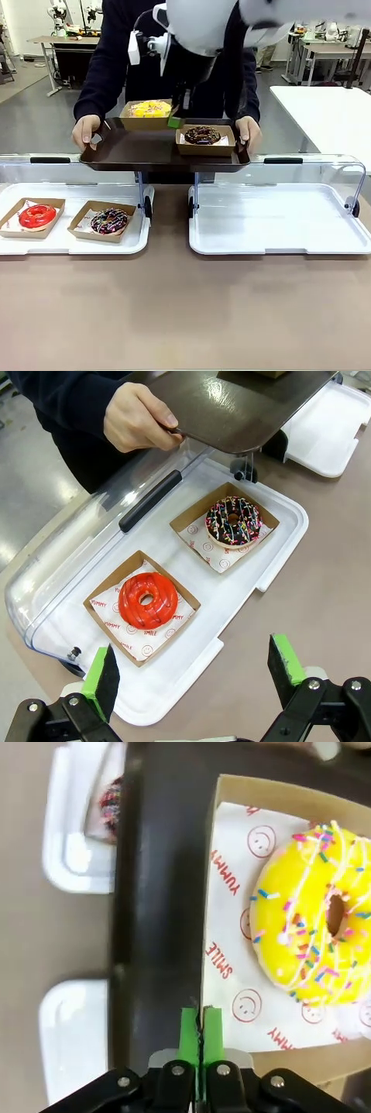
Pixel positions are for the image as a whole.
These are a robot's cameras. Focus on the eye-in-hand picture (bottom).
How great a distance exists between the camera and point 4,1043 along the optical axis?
406mm

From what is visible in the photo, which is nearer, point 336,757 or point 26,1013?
point 336,757

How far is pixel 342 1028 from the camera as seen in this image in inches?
8.48

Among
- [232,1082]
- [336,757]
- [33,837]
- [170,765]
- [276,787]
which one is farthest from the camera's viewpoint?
[33,837]

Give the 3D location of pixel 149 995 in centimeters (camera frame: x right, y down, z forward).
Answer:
(-2.4, 4.4, 22.4)

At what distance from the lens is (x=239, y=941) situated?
19.4 centimetres

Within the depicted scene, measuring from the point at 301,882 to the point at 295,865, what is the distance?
0.010 m

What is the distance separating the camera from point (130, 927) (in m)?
0.221

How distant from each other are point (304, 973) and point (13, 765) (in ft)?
1.380

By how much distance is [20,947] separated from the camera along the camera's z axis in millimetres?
405

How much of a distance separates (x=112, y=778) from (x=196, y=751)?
19.6 centimetres

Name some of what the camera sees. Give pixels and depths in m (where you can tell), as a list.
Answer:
- yellow donut (328, 928)
- box wall (309, 1067): 0.187 m

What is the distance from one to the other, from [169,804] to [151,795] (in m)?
0.013

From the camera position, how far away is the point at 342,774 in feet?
0.875

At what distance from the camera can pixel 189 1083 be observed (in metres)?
0.098

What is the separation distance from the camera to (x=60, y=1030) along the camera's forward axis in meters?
0.413

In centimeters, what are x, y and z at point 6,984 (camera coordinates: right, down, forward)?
(-23.0, 7.2, 40.3)

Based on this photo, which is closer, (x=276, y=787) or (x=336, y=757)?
(x=276, y=787)
